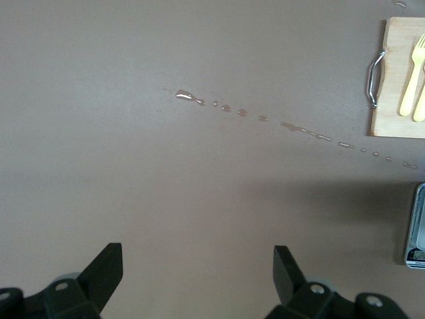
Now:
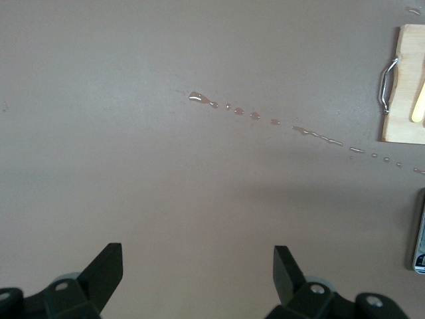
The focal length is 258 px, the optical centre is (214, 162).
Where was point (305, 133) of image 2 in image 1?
[294, 129]
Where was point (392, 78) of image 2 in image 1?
[380, 72]
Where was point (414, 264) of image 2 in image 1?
[406, 259]
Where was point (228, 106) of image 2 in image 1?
[215, 103]
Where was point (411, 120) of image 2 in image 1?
[399, 114]
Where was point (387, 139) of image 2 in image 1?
[376, 134]
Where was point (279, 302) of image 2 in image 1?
on the gripper
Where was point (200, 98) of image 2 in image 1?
[187, 96]
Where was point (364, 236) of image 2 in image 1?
[356, 231]
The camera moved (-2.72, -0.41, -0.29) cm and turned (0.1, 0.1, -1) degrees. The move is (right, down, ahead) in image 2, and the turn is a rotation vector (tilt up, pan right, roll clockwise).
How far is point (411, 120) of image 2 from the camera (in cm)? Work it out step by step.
Same point in image 1: (399, 114)
Lens distortion: small
With the camera's turn undone = (399, 114) rotated by (-0.1, -0.1, 1) degrees = (399, 118)
Parallax in x = 399 - 411 = -12 px
Pixels from centre = 399 - 214 = 185 px
Depth = (focal length * move right - pixels from centre * move ahead) / parallax = (258 * (-2.72) - 185 * (-0.29)) / (-12) = (-701.76 - (-53.65)) / (-12) = -648.11 / (-12) = 54.0 cm
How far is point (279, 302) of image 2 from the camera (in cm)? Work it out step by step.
Same point in image 1: it moves with the camera, so can't triangulate
Estimated depth ≈ 64.0 cm
